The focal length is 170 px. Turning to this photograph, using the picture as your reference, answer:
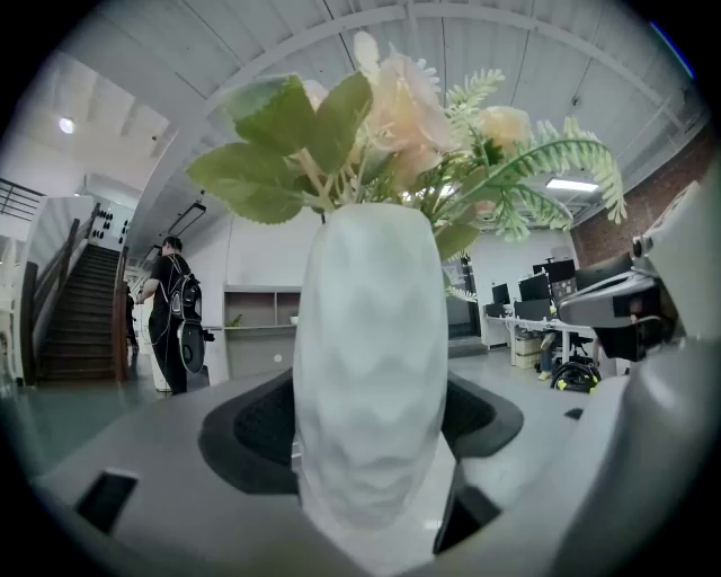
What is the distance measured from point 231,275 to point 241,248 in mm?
379

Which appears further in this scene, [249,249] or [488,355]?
[488,355]

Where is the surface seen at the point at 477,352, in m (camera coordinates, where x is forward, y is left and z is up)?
(3.052, -2.404, -1.359)

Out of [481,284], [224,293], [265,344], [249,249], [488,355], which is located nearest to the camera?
[224,293]

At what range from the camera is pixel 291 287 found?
1.067 meters

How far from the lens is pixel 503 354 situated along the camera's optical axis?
268.8 cm

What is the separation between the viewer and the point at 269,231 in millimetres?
1821

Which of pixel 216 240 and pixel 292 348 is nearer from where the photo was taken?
pixel 292 348

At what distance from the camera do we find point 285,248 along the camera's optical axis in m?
1.712

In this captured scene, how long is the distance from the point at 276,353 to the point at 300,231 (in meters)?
1.239

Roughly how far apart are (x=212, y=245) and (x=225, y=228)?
0.387 m

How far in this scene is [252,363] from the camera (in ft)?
3.017

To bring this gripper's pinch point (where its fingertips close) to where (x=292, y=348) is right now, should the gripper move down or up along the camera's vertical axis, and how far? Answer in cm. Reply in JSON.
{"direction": "down", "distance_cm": 36.6}

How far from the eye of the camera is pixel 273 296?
3.454ft

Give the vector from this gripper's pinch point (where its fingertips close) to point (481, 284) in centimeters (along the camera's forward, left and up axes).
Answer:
(333.7, -272.9, 12.3)

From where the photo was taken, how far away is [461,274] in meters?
3.640

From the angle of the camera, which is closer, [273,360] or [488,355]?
[273,360]

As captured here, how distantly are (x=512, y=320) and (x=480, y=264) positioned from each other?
5.839 feet

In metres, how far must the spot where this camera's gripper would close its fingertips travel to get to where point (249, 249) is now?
2.323

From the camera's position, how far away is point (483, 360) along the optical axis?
2650 millimetres

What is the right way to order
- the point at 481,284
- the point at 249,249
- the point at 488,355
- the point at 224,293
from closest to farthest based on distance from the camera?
the point at 224,293 < the point at 249,249 < the point at 488,355 < the point at 481,284

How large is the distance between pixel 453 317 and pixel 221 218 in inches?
195.57

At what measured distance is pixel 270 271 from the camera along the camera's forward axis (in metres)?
1.719

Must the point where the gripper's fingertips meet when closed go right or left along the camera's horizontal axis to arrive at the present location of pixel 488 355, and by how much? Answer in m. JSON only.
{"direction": "right", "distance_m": 2.536}

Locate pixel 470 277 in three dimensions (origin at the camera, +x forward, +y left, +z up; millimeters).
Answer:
(3556, -2498, 227)

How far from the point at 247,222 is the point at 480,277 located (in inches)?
181.03

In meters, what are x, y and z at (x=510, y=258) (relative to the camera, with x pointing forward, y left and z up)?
(3.296, -3.563, 0.696)
